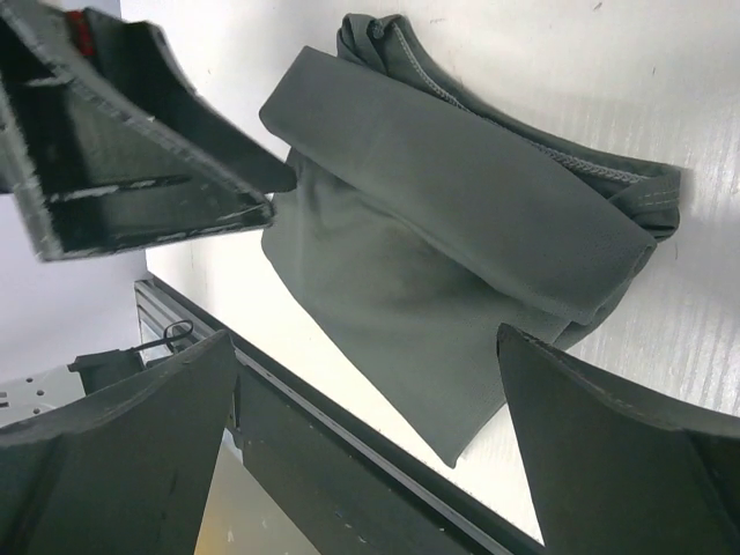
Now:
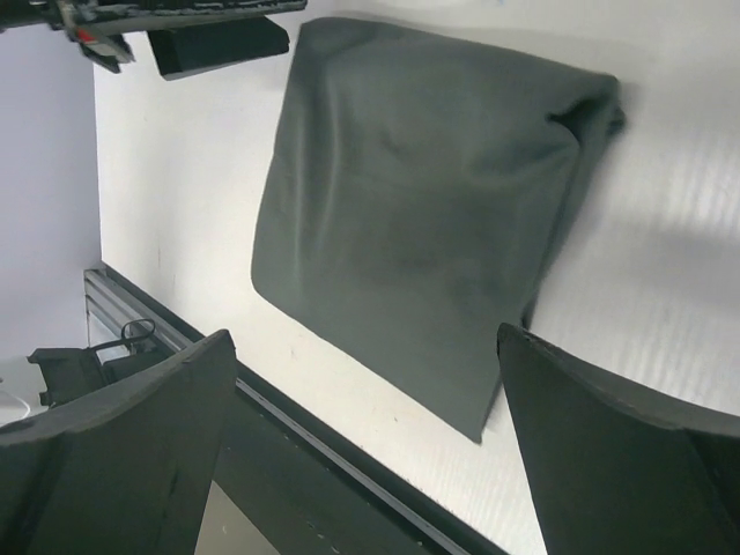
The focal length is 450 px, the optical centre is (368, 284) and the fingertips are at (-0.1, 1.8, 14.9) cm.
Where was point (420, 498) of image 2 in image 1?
[441, 482]
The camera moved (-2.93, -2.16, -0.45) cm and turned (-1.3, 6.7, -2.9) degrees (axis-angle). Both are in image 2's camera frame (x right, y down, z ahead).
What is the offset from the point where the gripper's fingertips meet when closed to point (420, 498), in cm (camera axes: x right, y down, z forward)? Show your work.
Same point in image 1: (441, 482)
Lens distortion: small
With the camera's turn undone = (441, 482) rotated by (1.3, -6.7, 2.9) degrees = (378, 470)
Disparity in x = 378 - 420 = -42 px
Pixels from centre = 378 - 368 = 10 px
Depth = (focal length * move right - pixels from centre * move ahead) / disparity = (450 * (-2.93) - 10 * (-0.45)) / (-42) = (-1318.5 - (-4.5)) / (-42) = -1314 / (-42) = 31.3 cm
Right of the camera: about 3.6 cm
Down from the camera: about 15.1 cm
Offset = (right, down, depth) - fingertips = (3.6, 15.1, 31.3) - (-0.1, 1.8, 14.9) = (3.7, 13.3, 16.4) cm
Is that point where the fingertips would close? no
